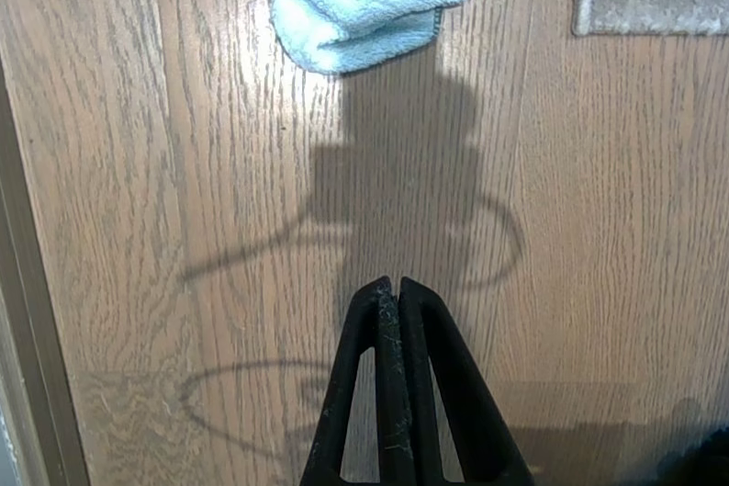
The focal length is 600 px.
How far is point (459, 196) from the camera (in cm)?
45.7
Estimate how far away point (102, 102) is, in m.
0.431
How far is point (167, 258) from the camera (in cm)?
48.1
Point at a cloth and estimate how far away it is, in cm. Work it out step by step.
Pixel: (358, 23)
Opposite edges: (275, 33), (437, 33)
Span in pixels = 437 - 275 = 162 px
Actual span ≈ 10.7 cm
Depth = focal length × actual span / span in pixels = 600 × 10.7 / 162 = 39.6 cm
